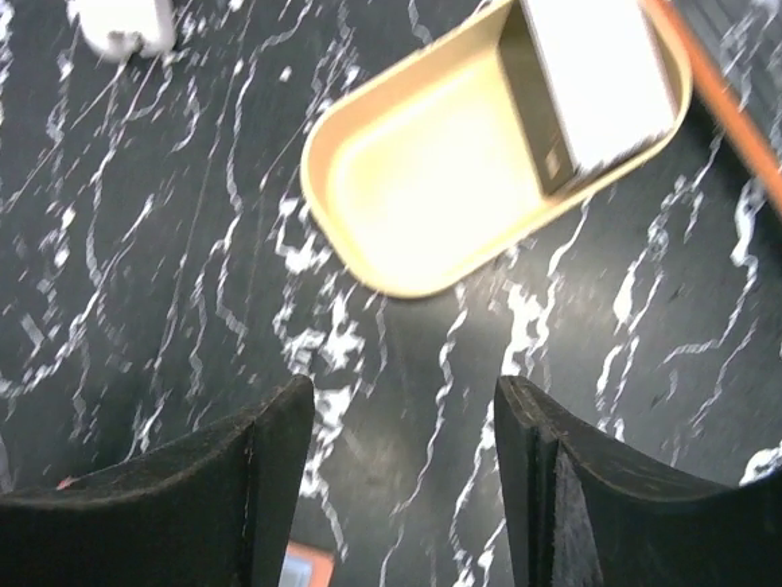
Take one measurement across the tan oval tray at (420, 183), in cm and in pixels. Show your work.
True size ~ 10.3 cm
Opposite edges: (441, 40), (554, 217)
Apparent size = sqrt((554 - 441)**2 + (217 - 40)**2) = 210 px
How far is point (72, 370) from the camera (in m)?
0.29
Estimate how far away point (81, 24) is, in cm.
29.2
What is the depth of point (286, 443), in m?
0.12
